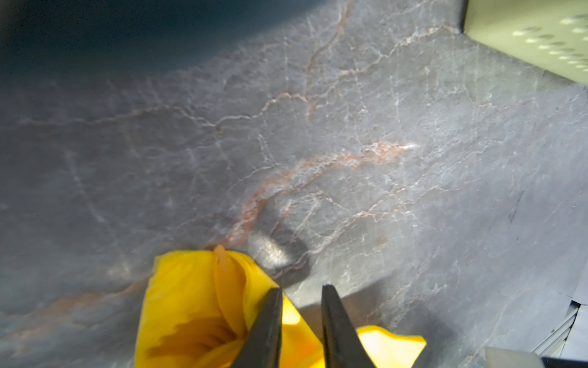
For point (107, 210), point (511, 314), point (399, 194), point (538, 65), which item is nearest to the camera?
point (107, 210)

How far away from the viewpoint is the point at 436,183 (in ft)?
0.437

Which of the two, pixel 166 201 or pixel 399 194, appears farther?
pixel 399 194

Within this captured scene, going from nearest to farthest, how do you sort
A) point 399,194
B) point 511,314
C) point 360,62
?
point 360,62 → point 399,194 → point 511,314

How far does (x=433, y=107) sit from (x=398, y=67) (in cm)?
3.4

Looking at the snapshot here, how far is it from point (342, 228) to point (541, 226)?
277 mm

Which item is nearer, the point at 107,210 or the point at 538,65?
the point at 107,210

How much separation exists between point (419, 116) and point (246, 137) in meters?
0.095

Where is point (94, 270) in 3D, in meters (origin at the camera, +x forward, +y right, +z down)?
(0.068, -0.067, 0.028)

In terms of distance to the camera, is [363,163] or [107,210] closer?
[107,210]

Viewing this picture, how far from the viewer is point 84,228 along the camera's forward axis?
6.5 cm

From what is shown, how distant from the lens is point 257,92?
7.7cm

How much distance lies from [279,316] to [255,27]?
9.6cm

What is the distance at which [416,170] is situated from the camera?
122mm

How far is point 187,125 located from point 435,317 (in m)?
0.221

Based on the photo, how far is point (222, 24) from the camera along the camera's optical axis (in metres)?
0.068

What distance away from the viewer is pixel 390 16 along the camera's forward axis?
0.305 feet

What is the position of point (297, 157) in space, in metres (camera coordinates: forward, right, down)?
(0.089, 0.000, -0.010)

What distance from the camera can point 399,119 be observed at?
0.108 meters

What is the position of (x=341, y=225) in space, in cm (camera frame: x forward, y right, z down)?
(10.8, 2.3, 2.2)

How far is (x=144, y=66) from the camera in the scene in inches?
2.43

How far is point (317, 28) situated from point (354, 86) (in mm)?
27

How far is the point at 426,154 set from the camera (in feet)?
0.403
